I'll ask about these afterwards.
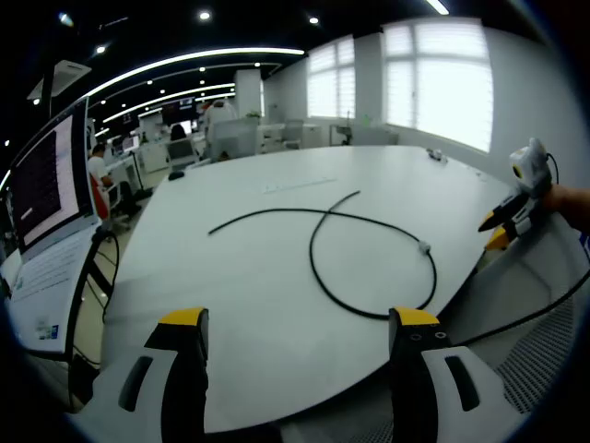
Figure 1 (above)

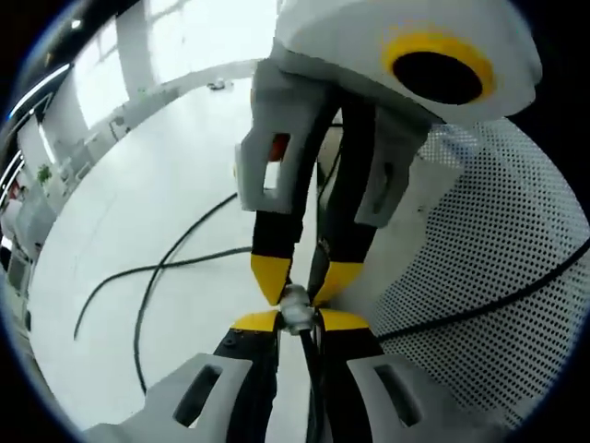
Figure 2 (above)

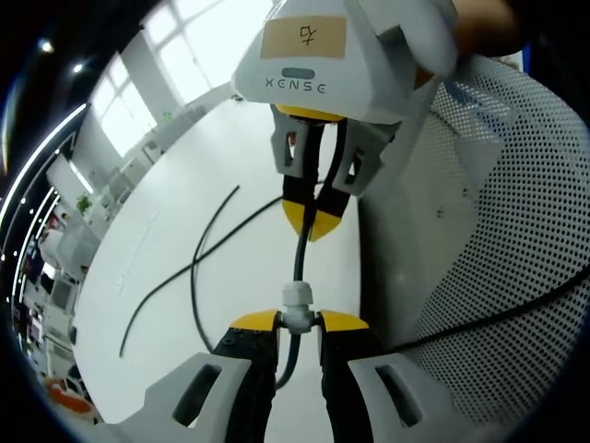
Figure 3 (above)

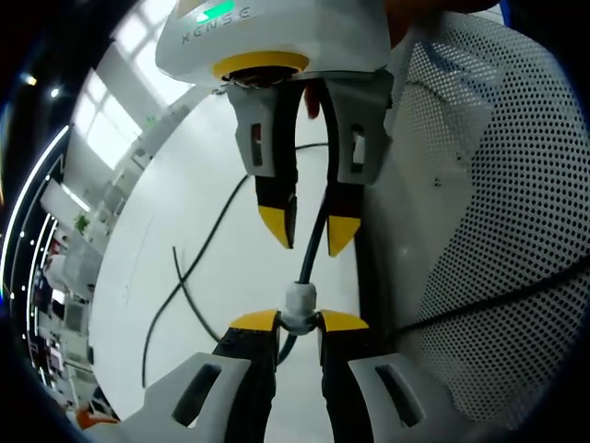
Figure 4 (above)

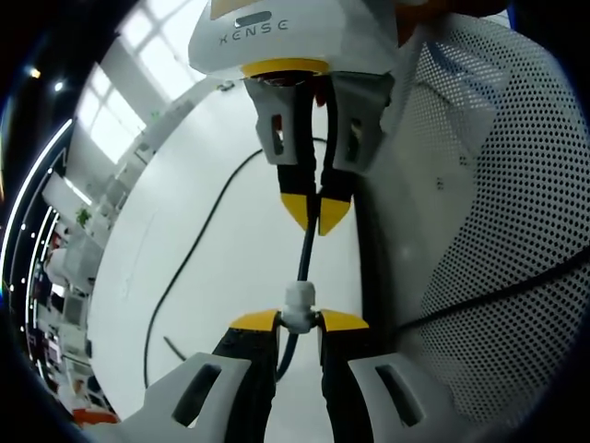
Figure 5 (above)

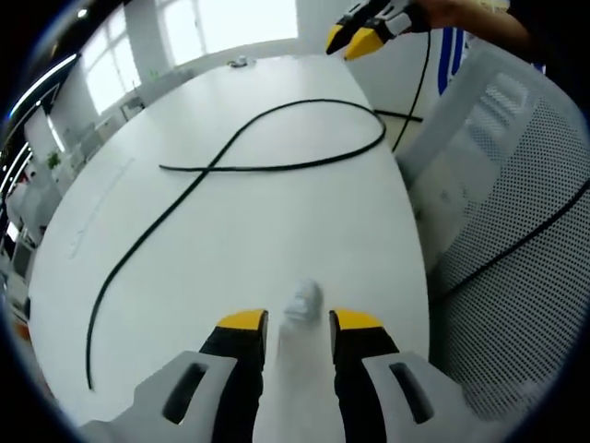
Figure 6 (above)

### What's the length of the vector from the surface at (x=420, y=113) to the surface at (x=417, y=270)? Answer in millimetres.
about 2385 millimetres

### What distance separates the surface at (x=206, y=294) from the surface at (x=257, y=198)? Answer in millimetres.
about 118 millimetres

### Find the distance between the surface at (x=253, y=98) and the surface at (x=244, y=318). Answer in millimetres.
about 538 millimetres

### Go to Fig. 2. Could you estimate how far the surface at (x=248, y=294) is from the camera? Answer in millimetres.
about 222 millimetres

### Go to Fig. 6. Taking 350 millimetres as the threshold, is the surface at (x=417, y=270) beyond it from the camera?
no

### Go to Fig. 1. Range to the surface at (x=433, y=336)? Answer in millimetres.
about 63 millimetres

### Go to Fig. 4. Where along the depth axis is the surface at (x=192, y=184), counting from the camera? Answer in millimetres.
about 467 millimetres

